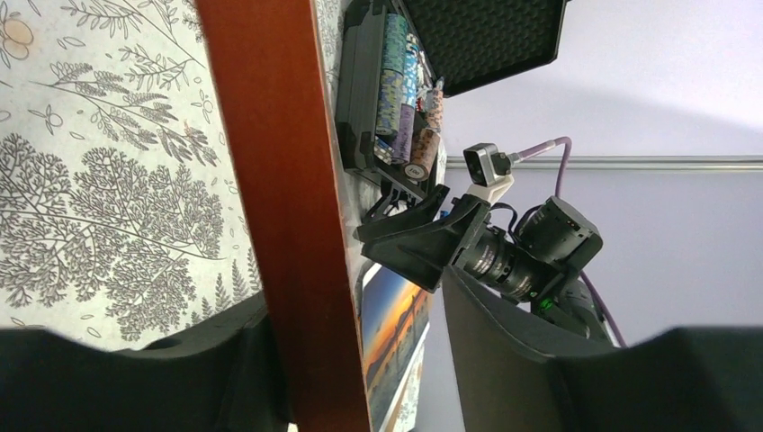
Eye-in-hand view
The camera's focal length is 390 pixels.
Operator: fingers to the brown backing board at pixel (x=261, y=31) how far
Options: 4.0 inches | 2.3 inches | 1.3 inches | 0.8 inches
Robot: 4.0 inches
